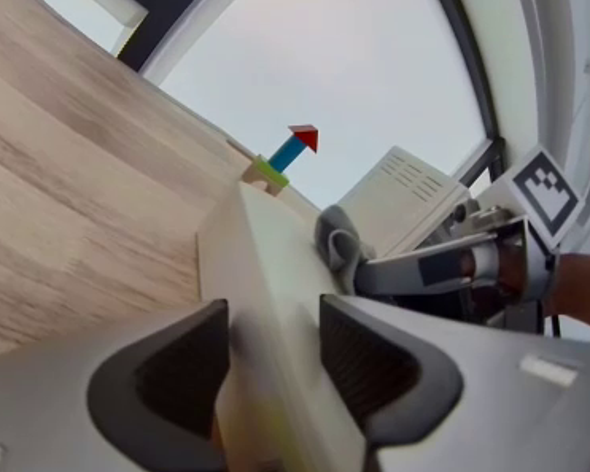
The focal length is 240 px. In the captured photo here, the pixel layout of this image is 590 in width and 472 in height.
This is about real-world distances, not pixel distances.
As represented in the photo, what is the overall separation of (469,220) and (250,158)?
0.420m

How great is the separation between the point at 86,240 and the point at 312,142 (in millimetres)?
316

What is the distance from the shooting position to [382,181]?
1.893 feet

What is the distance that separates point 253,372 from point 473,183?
1776 millimetres

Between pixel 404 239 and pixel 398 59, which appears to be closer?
pixel 404 239

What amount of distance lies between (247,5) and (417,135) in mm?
964

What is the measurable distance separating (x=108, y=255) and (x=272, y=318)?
3.67 inches

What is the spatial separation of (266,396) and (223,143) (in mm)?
418

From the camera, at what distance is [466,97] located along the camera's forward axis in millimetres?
1013

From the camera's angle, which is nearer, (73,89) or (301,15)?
(73,89)

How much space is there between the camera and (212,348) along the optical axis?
0.089 meters

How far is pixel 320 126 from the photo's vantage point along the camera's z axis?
2.847ft

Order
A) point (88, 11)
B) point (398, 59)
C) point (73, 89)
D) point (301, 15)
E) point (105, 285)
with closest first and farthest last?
1. point (105, 285)
2. point (73, 89)
3. point (88, 11)
4. point (301, 15)
5. point (398, 59)

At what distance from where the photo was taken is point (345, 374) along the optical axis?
8.9cm

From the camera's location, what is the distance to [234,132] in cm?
78.1

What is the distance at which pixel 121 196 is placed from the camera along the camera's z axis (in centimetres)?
14.1

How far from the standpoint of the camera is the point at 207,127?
0.408 m

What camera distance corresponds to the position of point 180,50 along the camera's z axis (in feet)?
1.778

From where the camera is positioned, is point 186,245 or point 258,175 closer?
point 186,245

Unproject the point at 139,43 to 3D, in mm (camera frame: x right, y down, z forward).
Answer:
(-415, -496, 424)

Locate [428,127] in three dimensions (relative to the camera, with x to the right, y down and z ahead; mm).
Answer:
(691, -517, 1054)

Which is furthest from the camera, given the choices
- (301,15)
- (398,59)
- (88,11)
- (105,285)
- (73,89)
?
(398,59)

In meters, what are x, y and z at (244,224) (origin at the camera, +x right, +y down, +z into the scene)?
(-0.029, -0.006, 0.137)
